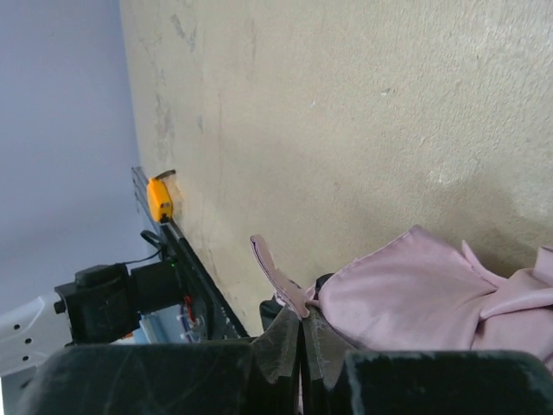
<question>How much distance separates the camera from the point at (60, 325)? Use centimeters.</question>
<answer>I'd say 42.1 cm.</answer>
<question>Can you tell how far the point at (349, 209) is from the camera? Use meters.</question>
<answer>0.189 m, roughly.</answer>
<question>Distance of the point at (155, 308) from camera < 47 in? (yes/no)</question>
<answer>Yes</answer>
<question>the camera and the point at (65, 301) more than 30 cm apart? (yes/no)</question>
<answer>Yes</answer>
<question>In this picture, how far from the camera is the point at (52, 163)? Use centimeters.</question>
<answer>It's about 65.9 cm away.</answer>
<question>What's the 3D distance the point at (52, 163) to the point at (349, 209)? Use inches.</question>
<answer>My estimate is 24.8 in.</answer>
